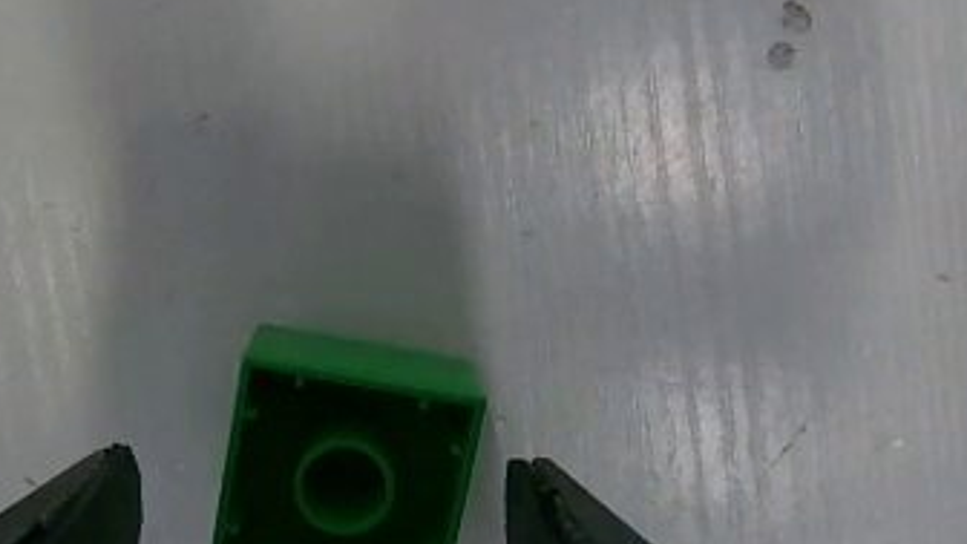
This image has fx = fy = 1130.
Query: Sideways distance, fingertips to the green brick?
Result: right: 4 millimetres
